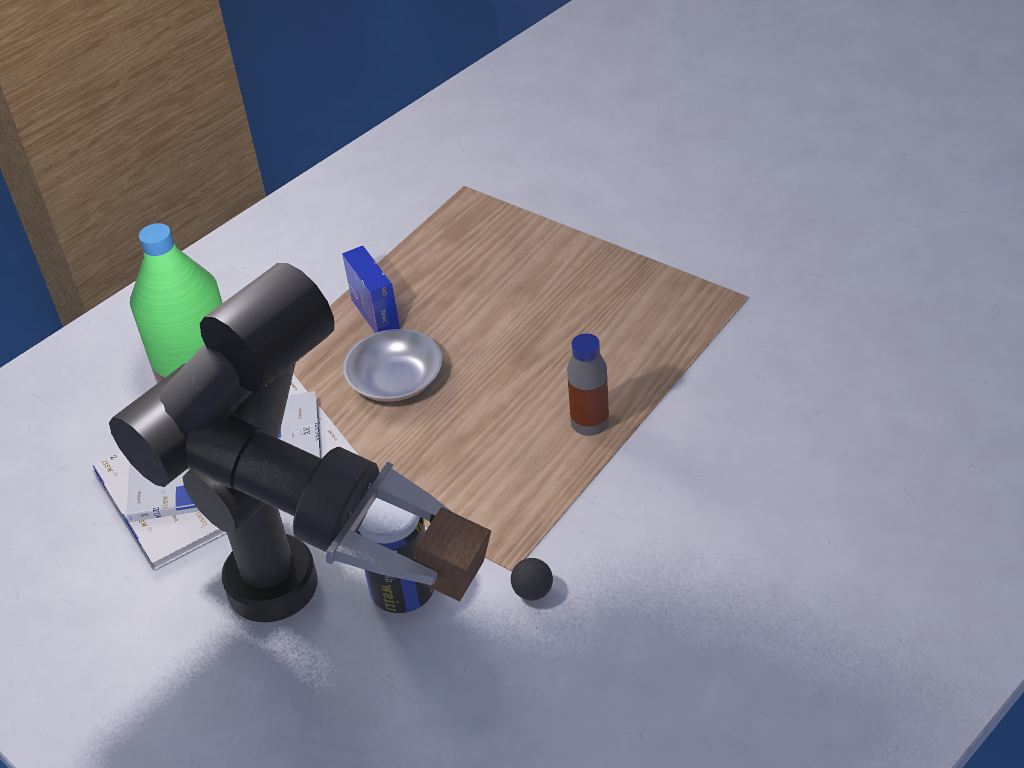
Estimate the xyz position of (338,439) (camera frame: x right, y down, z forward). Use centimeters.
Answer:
(-19.4, 6.2, 166.5)

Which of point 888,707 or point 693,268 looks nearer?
point 888,707

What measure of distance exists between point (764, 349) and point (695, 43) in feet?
2.14

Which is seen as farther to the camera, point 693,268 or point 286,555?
point 693,268

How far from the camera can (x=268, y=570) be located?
4.862 feet

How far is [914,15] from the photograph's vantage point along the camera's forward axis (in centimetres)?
220.3

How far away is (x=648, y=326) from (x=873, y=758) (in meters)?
0.61

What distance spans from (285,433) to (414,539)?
0.29 meters

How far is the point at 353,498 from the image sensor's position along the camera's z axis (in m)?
1.19

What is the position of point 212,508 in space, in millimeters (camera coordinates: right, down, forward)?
(-282, 117, 1404)

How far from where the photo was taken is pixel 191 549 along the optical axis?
62.33 inches

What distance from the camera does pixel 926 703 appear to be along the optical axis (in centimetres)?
139.0

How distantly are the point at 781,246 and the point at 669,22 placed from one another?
540 mm

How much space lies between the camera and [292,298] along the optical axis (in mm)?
1157

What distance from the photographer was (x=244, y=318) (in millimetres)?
1138

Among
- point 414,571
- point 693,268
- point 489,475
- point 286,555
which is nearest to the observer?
point 414,571

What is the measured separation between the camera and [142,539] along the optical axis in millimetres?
1584
